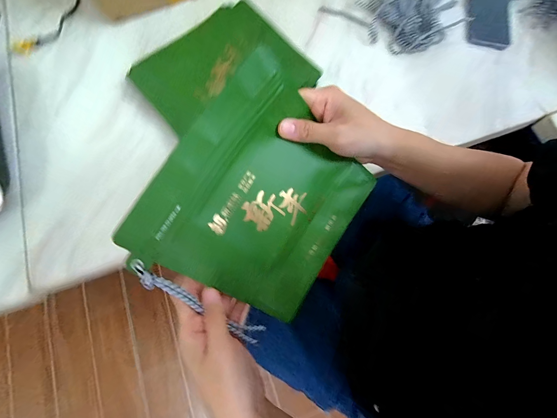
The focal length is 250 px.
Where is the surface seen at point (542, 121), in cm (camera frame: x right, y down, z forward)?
(43.3, -14.3, 41.6)

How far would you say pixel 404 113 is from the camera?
44.9 centimetres

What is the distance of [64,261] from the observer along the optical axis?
1.091 ft

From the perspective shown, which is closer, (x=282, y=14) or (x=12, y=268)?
(x=12, y=268)

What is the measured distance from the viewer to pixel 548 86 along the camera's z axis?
429 mm

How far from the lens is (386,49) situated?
443 mm

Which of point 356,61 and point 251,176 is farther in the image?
point 356,61

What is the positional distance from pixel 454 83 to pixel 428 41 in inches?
3.37

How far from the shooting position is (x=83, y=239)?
1.153 feet

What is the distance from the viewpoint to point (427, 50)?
17.45 inches

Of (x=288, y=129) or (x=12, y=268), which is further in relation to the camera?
(x=12, y=268)

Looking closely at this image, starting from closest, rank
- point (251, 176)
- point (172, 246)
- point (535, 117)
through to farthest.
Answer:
point (172, 246), point (251, 176), point (535, 117)

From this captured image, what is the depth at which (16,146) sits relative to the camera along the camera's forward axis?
0.38m

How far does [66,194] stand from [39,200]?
0.03m

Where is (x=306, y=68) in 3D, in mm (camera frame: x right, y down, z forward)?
(42, -211, 383)

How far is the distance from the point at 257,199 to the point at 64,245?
291 mm

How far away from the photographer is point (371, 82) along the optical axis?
44.7cm

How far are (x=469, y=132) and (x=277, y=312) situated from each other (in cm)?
42.7

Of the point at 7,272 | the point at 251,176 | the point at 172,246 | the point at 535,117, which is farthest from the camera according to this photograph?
the point at 535,117

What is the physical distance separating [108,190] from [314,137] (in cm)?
32.5

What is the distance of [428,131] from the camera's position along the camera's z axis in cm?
44.7

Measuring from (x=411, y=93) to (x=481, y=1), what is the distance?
0.25 metres

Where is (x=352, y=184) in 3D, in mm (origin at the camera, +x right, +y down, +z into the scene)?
(86, -28, 297)
